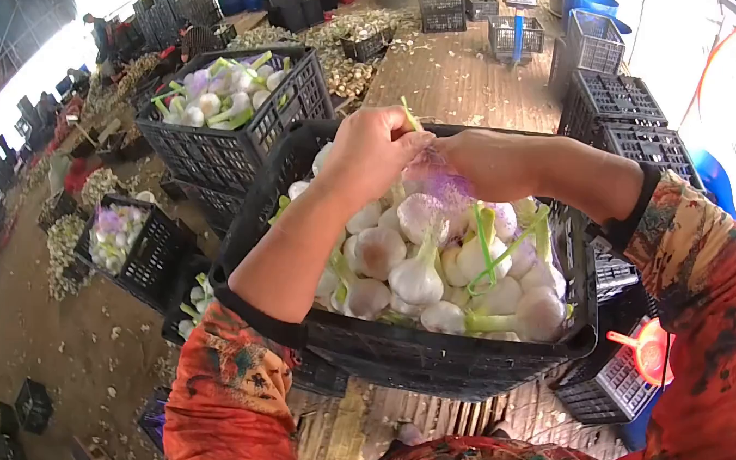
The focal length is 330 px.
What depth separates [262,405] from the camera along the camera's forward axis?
0.213 m

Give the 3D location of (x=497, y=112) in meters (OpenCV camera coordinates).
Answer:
(0.927, -0.827, 2.151)

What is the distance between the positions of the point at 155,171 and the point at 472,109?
2919mm

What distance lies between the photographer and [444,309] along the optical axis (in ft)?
1.113

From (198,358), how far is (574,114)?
1167 mm

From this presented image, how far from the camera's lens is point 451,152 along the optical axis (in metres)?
0.289

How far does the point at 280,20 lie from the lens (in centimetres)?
392.8

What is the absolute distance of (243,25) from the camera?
4422mm

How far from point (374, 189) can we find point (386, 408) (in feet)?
4.342

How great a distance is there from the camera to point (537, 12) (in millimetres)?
3270

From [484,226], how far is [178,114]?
714 millimetres

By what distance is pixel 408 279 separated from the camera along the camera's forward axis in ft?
1.076

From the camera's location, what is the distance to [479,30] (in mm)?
2914

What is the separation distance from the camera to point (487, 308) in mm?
341

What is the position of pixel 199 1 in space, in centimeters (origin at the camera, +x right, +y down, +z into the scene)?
(-301.1, -386.2, 424.1)

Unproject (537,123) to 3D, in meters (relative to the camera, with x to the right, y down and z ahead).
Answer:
(1.164, -0.707, 1.997)
